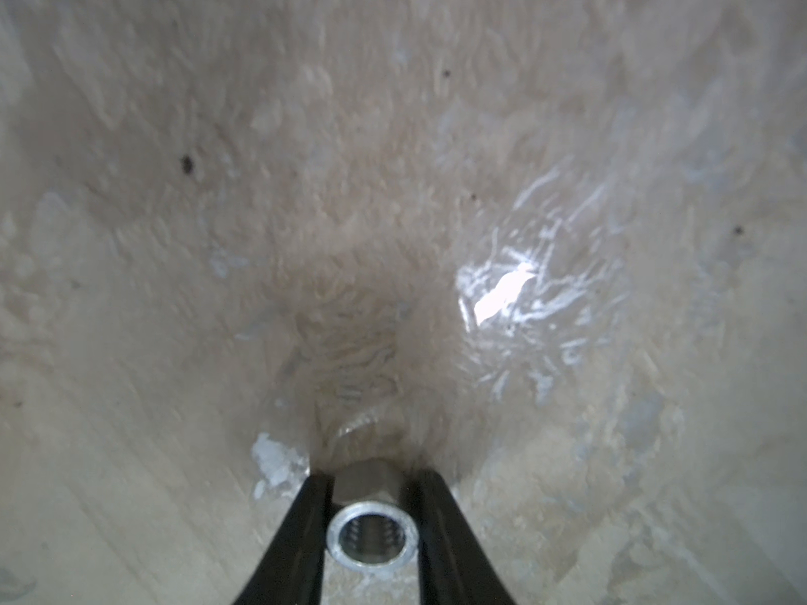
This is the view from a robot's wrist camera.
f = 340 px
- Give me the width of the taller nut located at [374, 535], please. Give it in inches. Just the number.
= 0.7
